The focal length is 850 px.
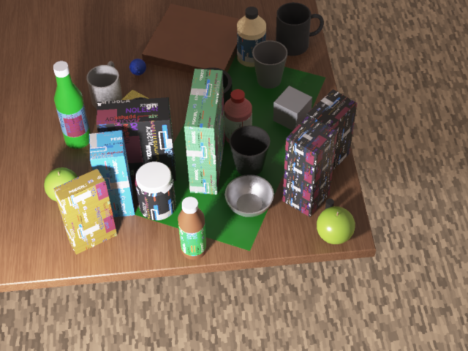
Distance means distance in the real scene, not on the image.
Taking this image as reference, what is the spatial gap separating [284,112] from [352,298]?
822mm

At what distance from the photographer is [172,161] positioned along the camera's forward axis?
1811 mm

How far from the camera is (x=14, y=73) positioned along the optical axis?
207.3 centimetres

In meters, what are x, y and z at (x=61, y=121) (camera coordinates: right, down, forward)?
(-0.376, -0.117, 1.863)

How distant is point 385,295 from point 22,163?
46.43 inches

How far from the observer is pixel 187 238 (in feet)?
5.52

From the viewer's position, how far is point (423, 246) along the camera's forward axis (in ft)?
8.64

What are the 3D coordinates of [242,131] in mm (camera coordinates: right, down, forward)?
(18, -96, 1850)

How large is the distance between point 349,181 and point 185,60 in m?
0.51

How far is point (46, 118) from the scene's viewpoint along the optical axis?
1.98 m

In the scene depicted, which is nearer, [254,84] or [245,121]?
[245,121]

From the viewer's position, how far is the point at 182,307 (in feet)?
8.25

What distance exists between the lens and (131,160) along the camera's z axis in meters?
1.80

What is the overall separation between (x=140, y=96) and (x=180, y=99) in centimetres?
9.6

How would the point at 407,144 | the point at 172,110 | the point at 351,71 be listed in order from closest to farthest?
the point at 172,110 < the point at 407,144 < the point at 351,71

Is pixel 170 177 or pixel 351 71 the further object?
pixel 351 71

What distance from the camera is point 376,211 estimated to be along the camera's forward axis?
2.72 metres
